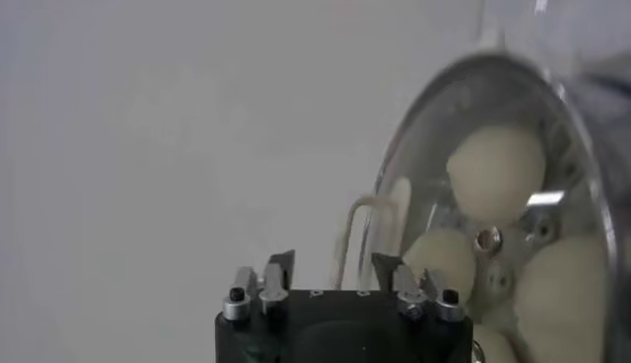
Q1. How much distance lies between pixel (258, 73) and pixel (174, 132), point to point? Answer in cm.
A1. about 17.3 cm

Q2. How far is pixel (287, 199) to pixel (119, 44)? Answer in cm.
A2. about 37.4 cm

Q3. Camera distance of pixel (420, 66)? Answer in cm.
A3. about 60.8 cm

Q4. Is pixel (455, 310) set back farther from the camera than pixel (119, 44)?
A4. no

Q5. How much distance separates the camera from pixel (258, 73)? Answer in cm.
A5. about 55.6 cm

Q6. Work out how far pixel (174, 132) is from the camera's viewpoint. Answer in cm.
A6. about 53.2 cm

